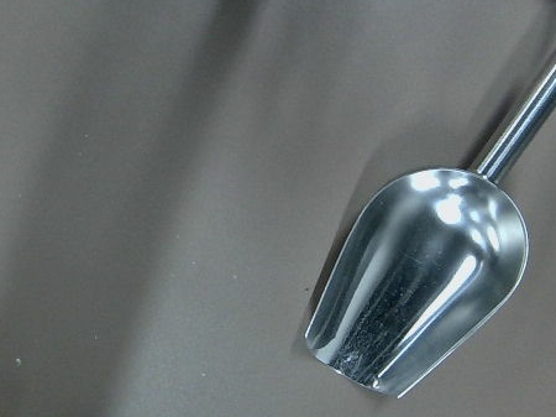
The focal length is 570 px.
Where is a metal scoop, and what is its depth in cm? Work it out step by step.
Location: (433, 257)
Edge pixels: (428, 170), (524, 266)
Size in pixels = sqrt((524 - 428)^2 + (266 - 170)^2) = 136 px
Real size ≈ 7.6 cm
Depth = focal length * real size / size in pixels = 570 * 7.6 / 136 = 31.9 cm
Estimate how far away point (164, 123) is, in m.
0.350
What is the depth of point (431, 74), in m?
0.357
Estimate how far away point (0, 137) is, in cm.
34.6
